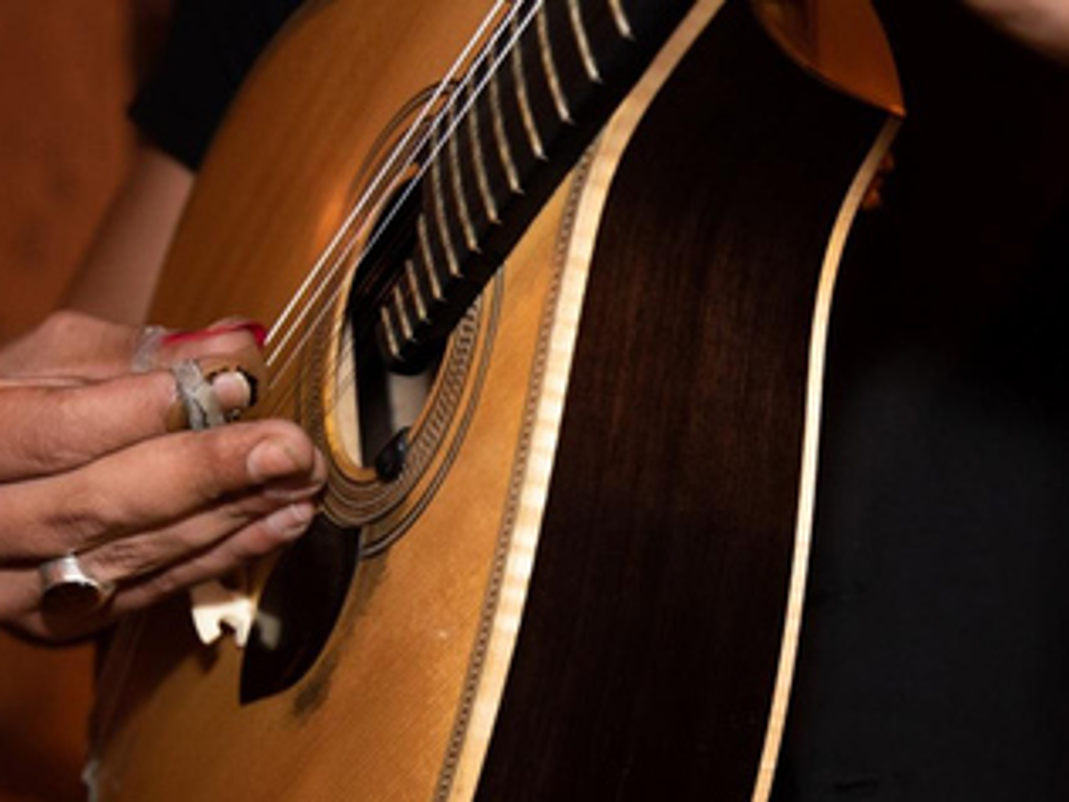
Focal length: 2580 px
<question>what is distance of the guitar soundhole @ (370, 360) to the camera</question>
<answer>73.1 cm.</answer>
<question>Need depth of the surface at (975, 424) from the camera.</question>
<answer>74.5 cm.</answer>
<question>Does the surface at (373, 634) sit beyond the 30 cm mark from the camera?</question>
<answer>Yes.</answer>
<question>the depth at the surface at (921, 746)?</question>
<answer>75.7 cm.</answer>
<question>Check whether the distance from the camera to the surface at (1050, 231) exceeds 100 cm.</question>
<answer>No.</answer>
